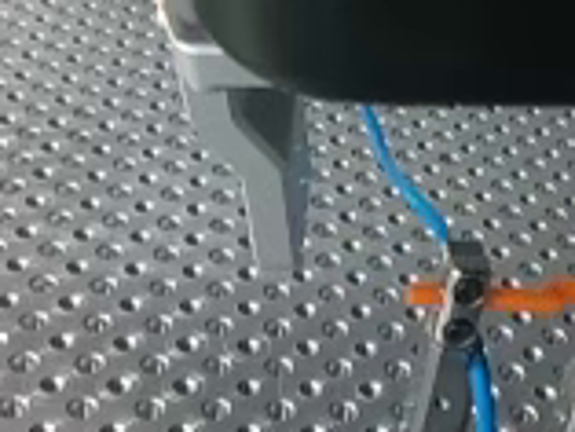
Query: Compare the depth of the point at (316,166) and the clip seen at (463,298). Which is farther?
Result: point at (316,166)
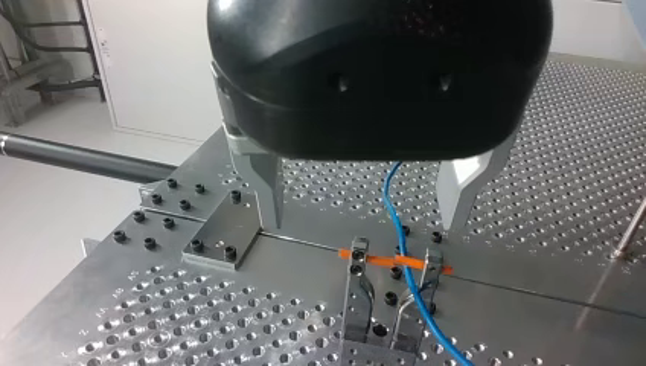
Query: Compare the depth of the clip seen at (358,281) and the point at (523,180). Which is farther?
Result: point at (523,180)
